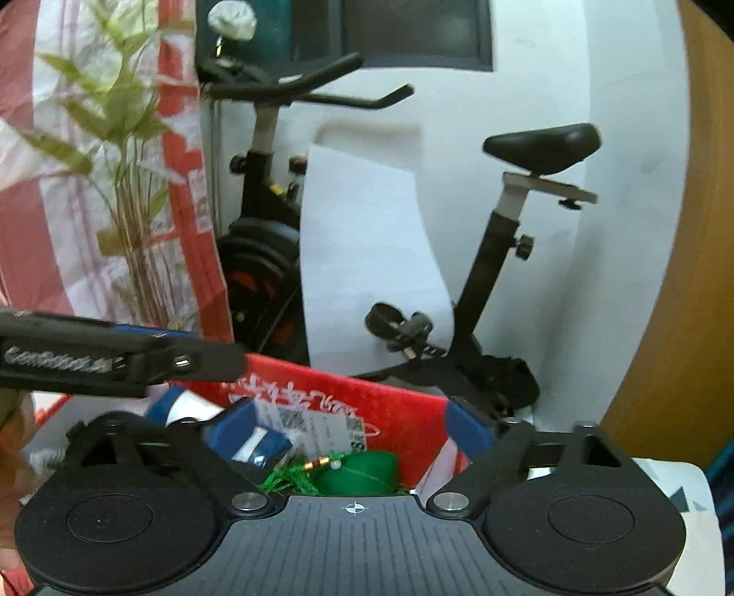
Which has the larger distance to the camera, the white sheet at 367,257 or the white labelled packet at 321,429?
Between the white sheet at 367,257 and the white labelled packet at 321,429, the object deeper in the scene is the white sheet.
Estimate the camera's range to the black exercise bike at 496,229. Answer in centimeters.
The black exercise bike at 496,229 appears at a camera distance of 63.7 centimeters.
how much deeper in the frame is the spot at pixel 134,302 than the green plant at 115,161
Answer in centimeters.
The front-to-back separation from the green plant at 115,161 back to the spot at pixel 134,302 is 12.4 centimeters.
Tell me the distance between the camera and the spot at pixel 353,361. Answer in centimeters.
The camera sees the spot at pixel 353,361 at a depth of 75.1 centimeters.
Please verify whether the lens is less than 20 centimeters from the spot at pixel 628,300.
no
How far is the spot at pixel 421,248 from where the picture was taken in centimeters?
Judging by eye, the spot at pixel 421,248 is 82.7 centimeters from the camera.
